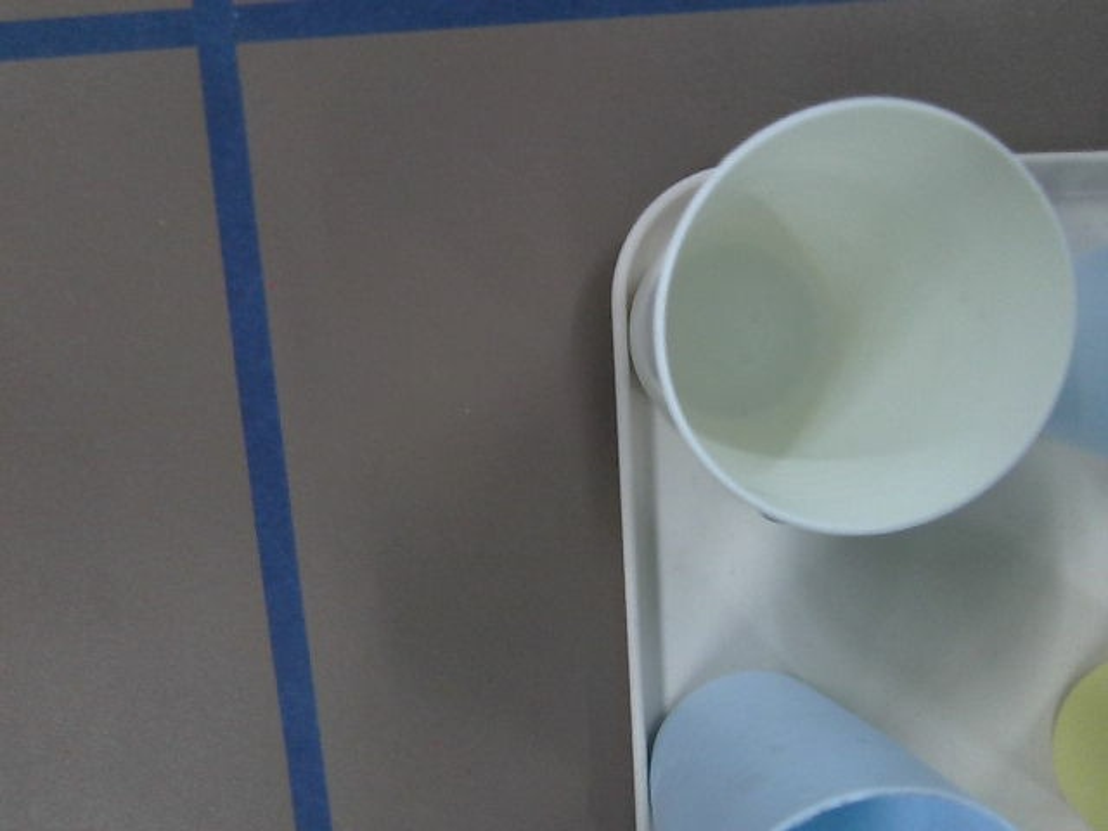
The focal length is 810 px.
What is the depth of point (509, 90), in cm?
21.5
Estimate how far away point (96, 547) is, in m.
0.21
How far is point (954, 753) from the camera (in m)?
0.24
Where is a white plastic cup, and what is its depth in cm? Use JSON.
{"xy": [852, 310], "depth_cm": 21.3}
